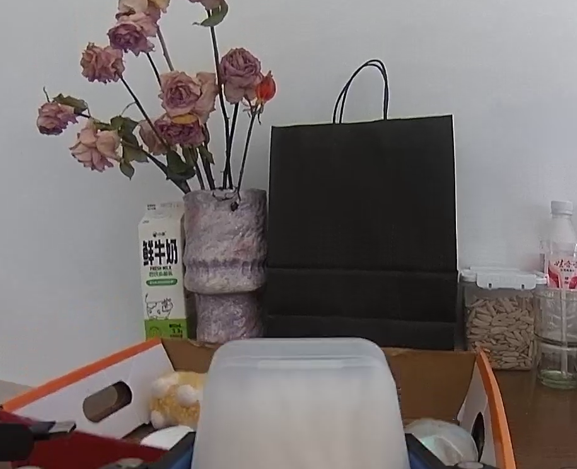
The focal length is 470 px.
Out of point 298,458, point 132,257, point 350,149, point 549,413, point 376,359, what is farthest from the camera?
point 132,257

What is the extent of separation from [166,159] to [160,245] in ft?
0.445

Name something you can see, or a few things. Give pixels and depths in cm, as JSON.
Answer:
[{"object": "translucent white plastic container", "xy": [301, 450], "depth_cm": 9.3}, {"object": "plain white wall", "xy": [490, 34], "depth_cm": 64.6}]

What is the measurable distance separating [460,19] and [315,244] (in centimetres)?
43.6

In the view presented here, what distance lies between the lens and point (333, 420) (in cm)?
9.9

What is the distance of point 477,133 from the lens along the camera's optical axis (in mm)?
657

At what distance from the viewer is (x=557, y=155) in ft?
2.019

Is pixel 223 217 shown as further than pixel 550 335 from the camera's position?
Yes

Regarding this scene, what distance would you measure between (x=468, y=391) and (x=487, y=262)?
318 mm

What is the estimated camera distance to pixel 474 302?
0.558 metres

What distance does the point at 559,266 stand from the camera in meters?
0.564

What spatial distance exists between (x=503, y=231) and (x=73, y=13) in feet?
3.255

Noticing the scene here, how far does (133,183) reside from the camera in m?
0.852

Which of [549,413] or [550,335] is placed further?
[550,335]

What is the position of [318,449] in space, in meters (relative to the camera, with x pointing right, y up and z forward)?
(0.006, -0.046, 0.093)

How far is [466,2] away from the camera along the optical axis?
0.657m

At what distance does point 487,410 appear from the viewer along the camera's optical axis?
0.923 ft

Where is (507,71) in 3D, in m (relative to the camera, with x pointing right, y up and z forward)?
(0.327, 0.266, 0.639)
